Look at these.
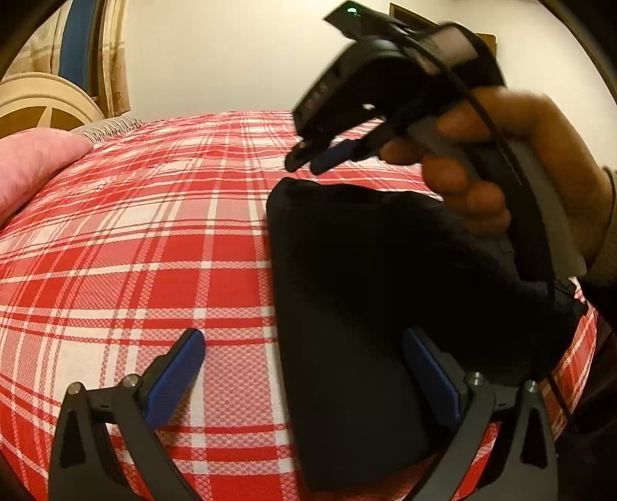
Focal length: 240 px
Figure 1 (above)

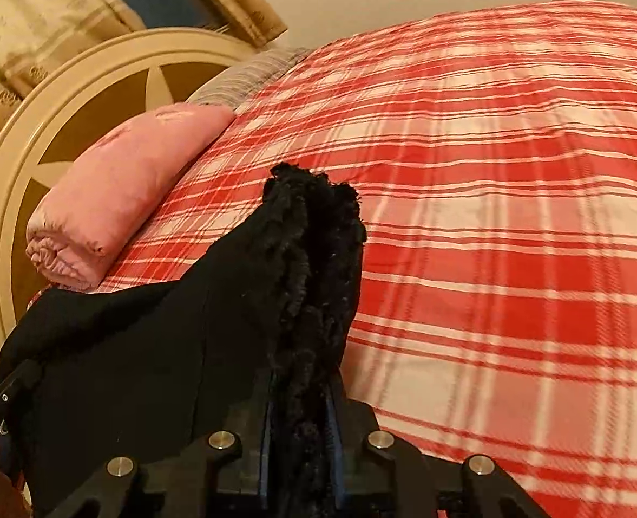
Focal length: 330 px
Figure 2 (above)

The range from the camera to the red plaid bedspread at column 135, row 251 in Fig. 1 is 6.1 inches.
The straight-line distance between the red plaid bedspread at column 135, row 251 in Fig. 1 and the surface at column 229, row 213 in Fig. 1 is 3.7 inches.
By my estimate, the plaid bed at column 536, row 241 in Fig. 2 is 8.8 inches from the camera.
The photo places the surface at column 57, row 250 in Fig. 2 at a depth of 21.5 inches.
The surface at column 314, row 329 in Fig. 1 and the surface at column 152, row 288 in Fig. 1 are 4.2 inches apart.
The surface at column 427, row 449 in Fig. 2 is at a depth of 6.5 inches.
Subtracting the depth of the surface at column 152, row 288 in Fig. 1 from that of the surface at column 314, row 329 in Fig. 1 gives -0.9 inches.
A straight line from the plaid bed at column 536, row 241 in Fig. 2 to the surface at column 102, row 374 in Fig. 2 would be 13.1 inches long.
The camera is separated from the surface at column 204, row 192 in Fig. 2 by 23.5 inches.
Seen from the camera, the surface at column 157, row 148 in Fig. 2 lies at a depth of 25.7 inches.
